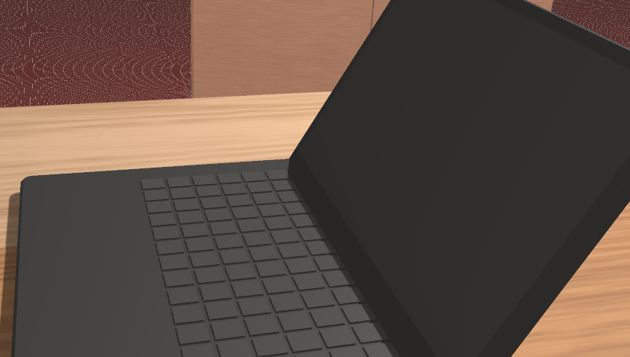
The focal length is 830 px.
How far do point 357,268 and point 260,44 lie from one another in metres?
1.000

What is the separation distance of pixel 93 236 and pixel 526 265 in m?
0.282

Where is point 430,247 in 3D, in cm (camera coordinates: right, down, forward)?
(6.5, 3.9, 47.1)

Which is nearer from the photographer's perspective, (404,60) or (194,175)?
(404,60)

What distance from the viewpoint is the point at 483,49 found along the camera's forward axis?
20.00 inches

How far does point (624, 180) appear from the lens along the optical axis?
0.375 metres

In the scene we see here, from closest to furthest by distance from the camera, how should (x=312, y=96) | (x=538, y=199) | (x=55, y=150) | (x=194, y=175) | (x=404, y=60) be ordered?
(x=538, y=199) < (x=404, y=60) < (x=194, y=175) < (x=55, y=150) < (x=312, y=96)

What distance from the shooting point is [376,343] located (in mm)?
451

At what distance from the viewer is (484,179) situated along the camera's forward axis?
0.456 meters

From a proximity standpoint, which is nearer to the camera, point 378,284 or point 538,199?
point 538,199

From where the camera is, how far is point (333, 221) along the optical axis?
0.573 meters

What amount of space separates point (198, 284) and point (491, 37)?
0.232 m

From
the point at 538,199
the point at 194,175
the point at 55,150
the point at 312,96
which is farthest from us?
the point at 312,96

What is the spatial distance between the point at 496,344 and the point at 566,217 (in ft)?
0.228

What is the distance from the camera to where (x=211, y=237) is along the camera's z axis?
54.6 cm

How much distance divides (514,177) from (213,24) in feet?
3.569

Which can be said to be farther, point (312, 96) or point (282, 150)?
point (312, 96)

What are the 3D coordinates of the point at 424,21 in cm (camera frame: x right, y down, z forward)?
(7.7, -11.0, 58.1)

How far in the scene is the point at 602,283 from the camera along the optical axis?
1.788 feet

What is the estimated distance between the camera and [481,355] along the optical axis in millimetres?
404

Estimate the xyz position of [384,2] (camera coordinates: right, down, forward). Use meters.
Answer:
(0.121, -0.305, 1.442)

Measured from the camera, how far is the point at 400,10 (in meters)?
0.617

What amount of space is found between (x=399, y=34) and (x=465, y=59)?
0.095 metres
